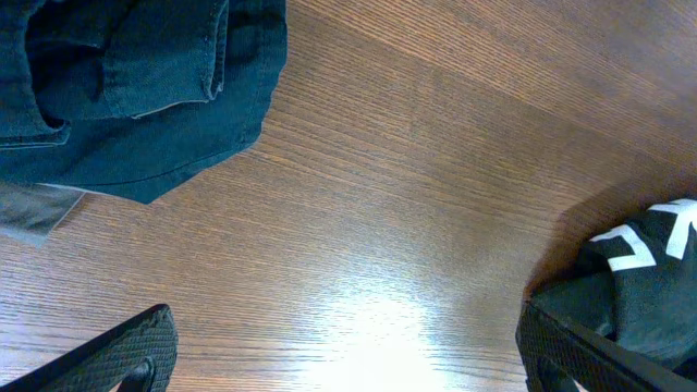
Prompt: Would a rightward sideways sweep of the gripper, in the camera's view, be the direction that could clip the blue denim at <132, 88>?
Response: No.

Prompt: Trimming one side off the image so that the blue denim at <132, 88> stays in, which side goes, the right or left?
Response: Right.

